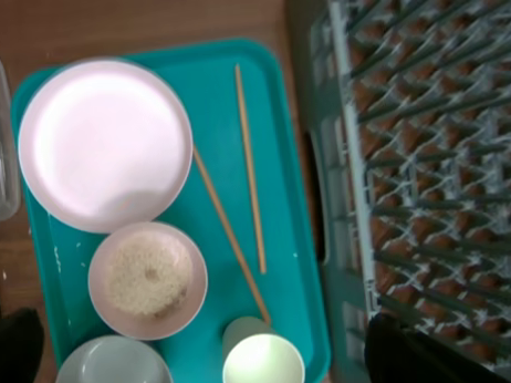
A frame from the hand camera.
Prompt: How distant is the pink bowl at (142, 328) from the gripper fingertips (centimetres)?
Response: 30.6

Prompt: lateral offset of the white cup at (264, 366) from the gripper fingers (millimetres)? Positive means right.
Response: +61

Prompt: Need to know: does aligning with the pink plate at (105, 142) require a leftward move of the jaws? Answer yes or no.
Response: yes

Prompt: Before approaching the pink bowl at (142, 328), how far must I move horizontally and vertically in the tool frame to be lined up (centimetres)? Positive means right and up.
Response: (-6.7, -21.4)

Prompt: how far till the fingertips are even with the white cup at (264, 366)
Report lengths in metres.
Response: 0.182

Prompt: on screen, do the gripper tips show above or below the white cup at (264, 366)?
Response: above

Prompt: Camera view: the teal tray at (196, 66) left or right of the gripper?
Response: left

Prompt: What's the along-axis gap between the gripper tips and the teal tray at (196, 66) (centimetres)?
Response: 36.8

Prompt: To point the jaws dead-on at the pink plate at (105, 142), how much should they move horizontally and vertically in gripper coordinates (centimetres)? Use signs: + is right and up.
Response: (-11.2, -4.6)

